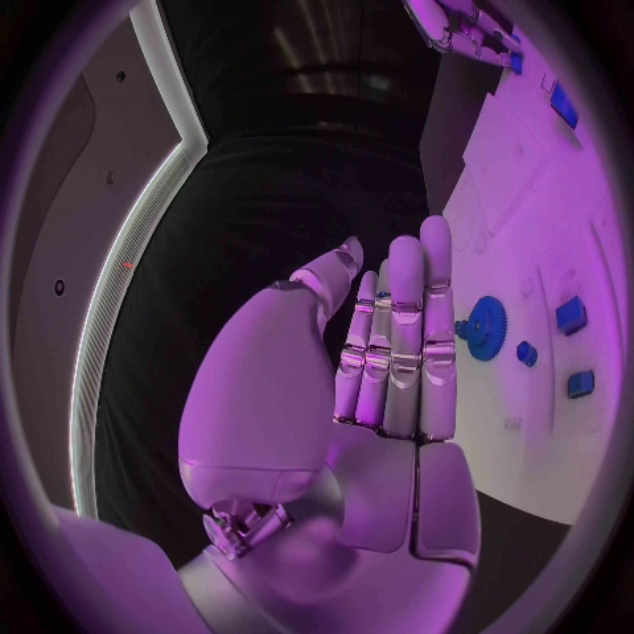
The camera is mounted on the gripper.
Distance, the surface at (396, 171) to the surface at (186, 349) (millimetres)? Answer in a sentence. The 3D distance between the surface at (396, 171) and the surface at (186, 349) comes to 1559 millimetres.
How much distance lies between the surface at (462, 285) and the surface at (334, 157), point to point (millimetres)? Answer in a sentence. The estimated distance from the surface at (334, 157) to the surface at (462, 285) is 1220 millimetres.
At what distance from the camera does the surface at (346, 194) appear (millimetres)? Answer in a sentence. The depth at the surface at (346, 194) is 959 millimetres.
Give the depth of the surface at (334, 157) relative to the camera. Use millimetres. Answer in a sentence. Relative to the camera, the surface at (334, 157) sits at a depth of 1070 millimetres.
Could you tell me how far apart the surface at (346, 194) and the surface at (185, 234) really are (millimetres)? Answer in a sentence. Taking depth into account, the surface at (346, 194) and the surface at (185, 234) are 1027 millimetres apart.
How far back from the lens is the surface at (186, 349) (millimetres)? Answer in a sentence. The surface at (186, 349) appears at a camera distance of 713 millimetres.
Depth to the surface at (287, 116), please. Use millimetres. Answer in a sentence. From the viewpoint of this photo, the surface at (287, 116) is 1153 millimetres away.
